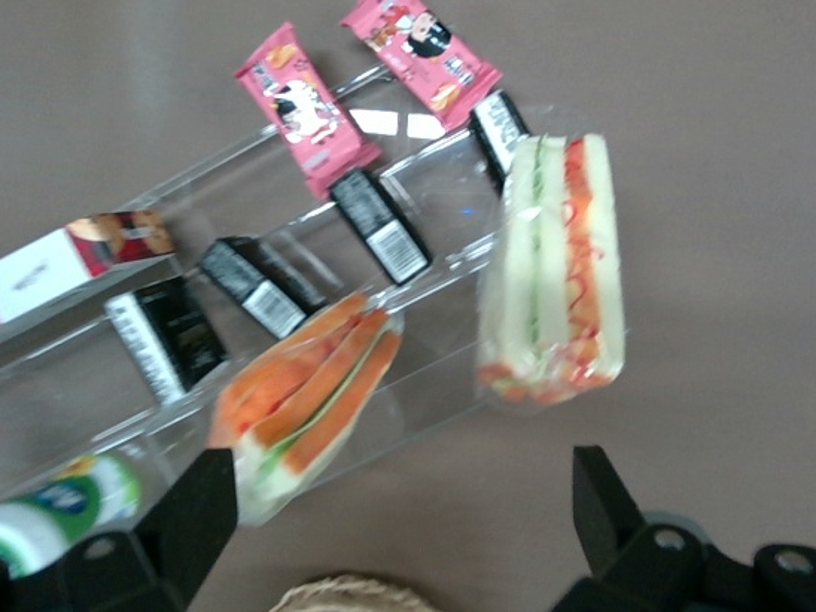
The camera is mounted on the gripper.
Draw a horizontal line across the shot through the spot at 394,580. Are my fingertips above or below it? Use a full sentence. In the shot, the fingertips are above the spot at 394,580.
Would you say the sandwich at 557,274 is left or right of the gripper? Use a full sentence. From the hand's current position, the sandwich at 557,274 is to the right.
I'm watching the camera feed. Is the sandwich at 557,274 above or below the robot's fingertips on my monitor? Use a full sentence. In the image, the sandwich at 557,274 is above the robot's fingertips.
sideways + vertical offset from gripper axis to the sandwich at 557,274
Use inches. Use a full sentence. The sideways and vertical offset from the gripper's axis to the sandwich at 557,274 is 2.3 inches right and 1.3 inches up.
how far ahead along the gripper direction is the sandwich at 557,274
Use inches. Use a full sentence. Along the gripper's pointing direction, the sandwich at 557,274 lies ahead of the fingertips by 3.9 inches.
